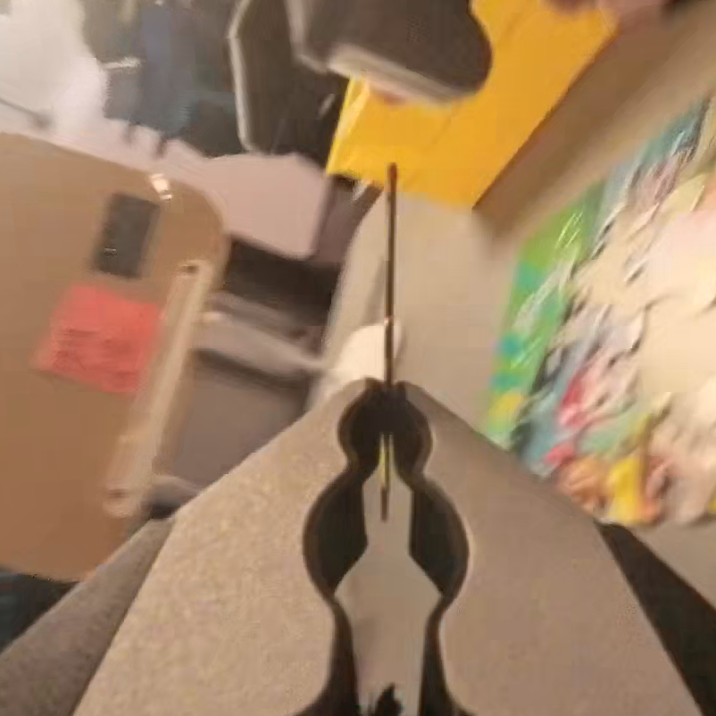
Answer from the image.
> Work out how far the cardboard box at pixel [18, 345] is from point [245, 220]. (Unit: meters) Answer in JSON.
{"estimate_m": 4.410}
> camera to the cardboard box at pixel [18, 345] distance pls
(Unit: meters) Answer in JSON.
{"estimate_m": 0.601}
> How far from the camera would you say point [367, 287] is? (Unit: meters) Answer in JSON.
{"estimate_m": 0.761}
